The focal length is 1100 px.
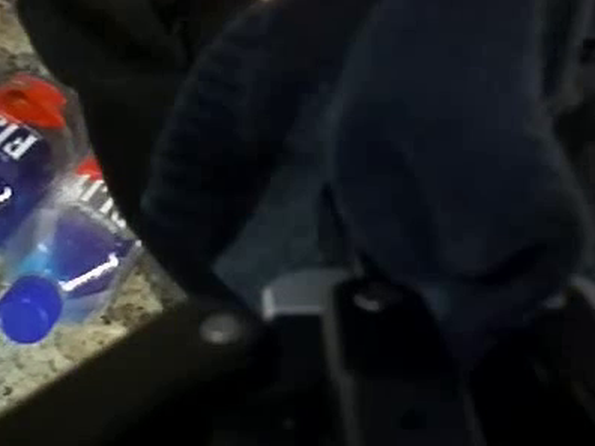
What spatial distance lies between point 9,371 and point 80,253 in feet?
0.352

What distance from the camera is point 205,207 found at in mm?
152

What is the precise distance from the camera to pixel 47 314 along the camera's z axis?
1.772ft

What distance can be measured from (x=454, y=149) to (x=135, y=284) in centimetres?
55.2

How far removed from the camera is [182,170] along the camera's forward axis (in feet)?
0.493

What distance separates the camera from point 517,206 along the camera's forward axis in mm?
119

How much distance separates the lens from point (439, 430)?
0.321 feet

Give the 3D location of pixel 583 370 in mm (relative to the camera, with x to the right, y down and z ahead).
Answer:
(29, 15, 117)

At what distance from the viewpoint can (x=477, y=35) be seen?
0.394 feet

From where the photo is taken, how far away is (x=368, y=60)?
0.411 feet

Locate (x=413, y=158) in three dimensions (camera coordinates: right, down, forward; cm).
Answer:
(1.3, -0.7, 12.3)

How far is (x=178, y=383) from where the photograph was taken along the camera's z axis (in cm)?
11.3

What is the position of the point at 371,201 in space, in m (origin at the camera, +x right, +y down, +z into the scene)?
(0.008, -0.003, 0.127)

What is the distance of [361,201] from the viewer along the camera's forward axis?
5.02 inches

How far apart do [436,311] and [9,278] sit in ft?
1.641

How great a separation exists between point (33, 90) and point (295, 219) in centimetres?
53.1
